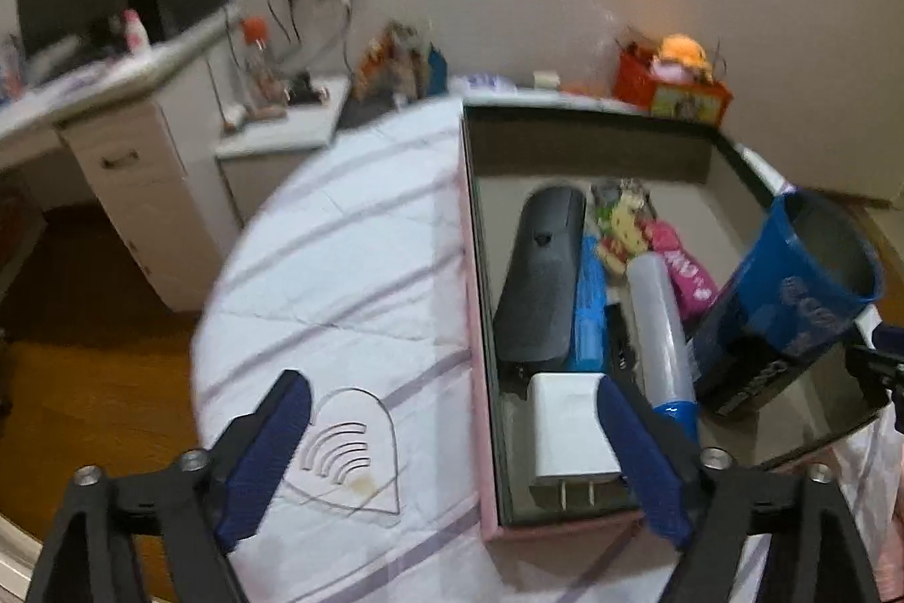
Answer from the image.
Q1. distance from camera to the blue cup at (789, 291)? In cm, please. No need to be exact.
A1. Roughly 12 centimetres.

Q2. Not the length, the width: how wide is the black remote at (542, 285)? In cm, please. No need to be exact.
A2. Roughly 4 centimetres.

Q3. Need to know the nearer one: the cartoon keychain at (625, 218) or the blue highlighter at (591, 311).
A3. The blue highlighter.

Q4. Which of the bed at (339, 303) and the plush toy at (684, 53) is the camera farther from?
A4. The plush toy.

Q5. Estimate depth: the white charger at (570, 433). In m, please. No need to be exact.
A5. Roughly 0.16 metres.

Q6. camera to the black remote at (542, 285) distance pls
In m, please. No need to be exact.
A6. Roughly 0.23 metres.

